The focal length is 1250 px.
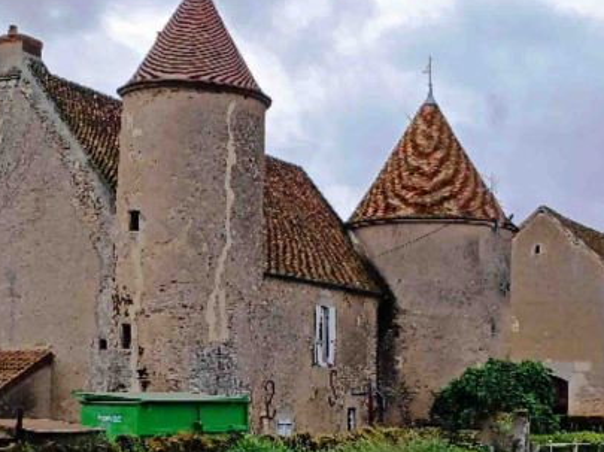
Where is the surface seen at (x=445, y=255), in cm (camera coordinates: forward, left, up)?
(3216, -364, -76)

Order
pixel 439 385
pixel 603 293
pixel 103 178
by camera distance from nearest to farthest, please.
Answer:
pixel 103 178
pixel 439 385
pixel 603 293

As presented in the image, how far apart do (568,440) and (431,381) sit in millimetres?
4559

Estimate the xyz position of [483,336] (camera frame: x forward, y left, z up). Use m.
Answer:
(32.15, -4.63, -2.82)

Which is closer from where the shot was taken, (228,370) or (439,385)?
(228,370)

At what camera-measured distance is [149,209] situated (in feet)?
83.6

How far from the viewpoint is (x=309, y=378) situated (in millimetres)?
28560

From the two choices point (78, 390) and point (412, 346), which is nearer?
point (78, 390)

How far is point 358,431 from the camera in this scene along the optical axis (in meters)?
22.9

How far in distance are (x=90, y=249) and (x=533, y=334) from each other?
2164cm

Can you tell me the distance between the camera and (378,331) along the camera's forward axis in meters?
32.6

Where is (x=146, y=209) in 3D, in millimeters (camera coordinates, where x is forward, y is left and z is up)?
(25518, 3165, 336)

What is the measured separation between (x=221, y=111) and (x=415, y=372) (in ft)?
32.3

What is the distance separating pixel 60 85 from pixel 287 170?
7.96 meters

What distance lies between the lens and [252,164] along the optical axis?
26.6 metres

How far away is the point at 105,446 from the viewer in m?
16.7

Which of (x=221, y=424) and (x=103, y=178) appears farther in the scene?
(x=103, y=178)

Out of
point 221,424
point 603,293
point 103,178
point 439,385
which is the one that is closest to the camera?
point 221,424

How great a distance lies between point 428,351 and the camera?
32.1 meters

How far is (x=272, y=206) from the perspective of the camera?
30.7 m

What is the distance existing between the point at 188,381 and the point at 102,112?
786 cm

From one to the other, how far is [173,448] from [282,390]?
918cm

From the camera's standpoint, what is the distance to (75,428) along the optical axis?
18.6 metres
